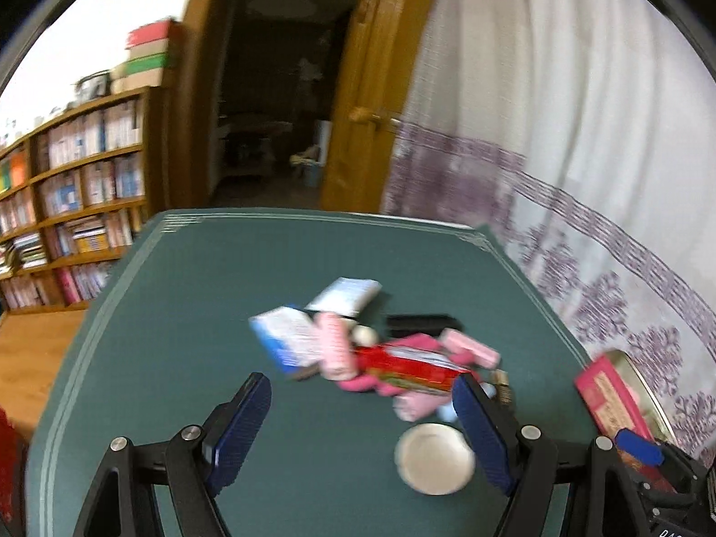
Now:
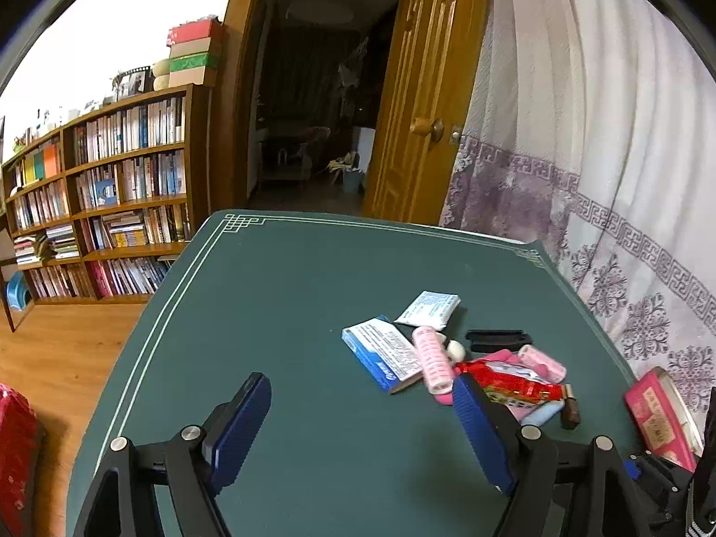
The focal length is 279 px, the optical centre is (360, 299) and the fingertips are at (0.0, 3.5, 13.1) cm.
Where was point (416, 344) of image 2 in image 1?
[320, 330]
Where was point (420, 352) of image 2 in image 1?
[323, 338]
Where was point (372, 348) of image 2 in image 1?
[274, 335]
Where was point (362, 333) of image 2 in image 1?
[267, 321]
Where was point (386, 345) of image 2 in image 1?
[289, 331]
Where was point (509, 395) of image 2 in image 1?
[419, 382]
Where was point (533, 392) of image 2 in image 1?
[444, 379]
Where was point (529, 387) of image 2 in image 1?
[436, 373]
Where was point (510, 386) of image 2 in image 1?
[415, 372]
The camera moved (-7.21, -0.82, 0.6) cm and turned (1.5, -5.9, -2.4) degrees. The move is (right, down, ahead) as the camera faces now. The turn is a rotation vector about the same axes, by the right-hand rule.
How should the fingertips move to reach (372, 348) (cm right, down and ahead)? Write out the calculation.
In image 1: (274, 335)
Lens distortion: small
Corrected for the turn = (274, 335) rotated by (-1.5, 5.9, 2.4) degrees = (303, 338)
Disparity in x = 303 − 372 = -69 px
Pixels from centre = 303 − 360 = -57 px
Depth = (focal length × move right − pixels from centre × move ahead) ÷ disparity = (279 × (-7.21) − (-57) × 0.6) ÷ (-69) = (-2011.59 − (-34.2)) ÷ (-69) = -1977.39 ÷ (-69) = 28.7 cm
Right of the camera = (x − centre x) × depth ÷ focal length = (372 − 360) × 28.7 ÷ 279 = 1.2 cm
Down from the camera = (y − centre y) × depth ÷ focal length = (348 − 299) × 28.7 ÷ 279 = 5.0 cm
From the fingertips = (right, down, depth) − fingertips = (1.2, 5.0, 28.7) − (0.0, 3.5, 13.1) = (1.2, 1.5, 15.6) cm
Between the fingers? no
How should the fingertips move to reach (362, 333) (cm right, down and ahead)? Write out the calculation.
In image 1: (267, 321)
Lens distortion: small
Corrected for the turn = (267, 321) rotated by (-1.5, 5.9, 2.4) degrees = (297, 324)
Disparity in x = 297 − 362 = -65 px
Pixels from centre = 297 − 360 = -63 px
Depth = (focal length × move right − pixels from centre × move ahead) ÷ disparity = (279 × (-7.21) − (-63) × 0.6) ÷ (-65) = (-2011.59 − (-37.8)) ÷ (-65) = -1973.79 ÷ (-65) = 30.4 cm
Right of the camera = (x − centre x) × depth ÷ focal length = (362 − 360) × 30.4 ÷ 279 = 0.2 cm
Down from the camera = (y − centre y) × depth ÷ focal length = (333 − 299) × 30.4 ÷ 279 = 3.7 cm
From the fingertips = (right, down, depth) − fingertips = (0.2, 3.7, 30.4) − (0.0, 3.5, 13.1) = (0.2, 0.2, 17.3) cm
Between the fingers? no
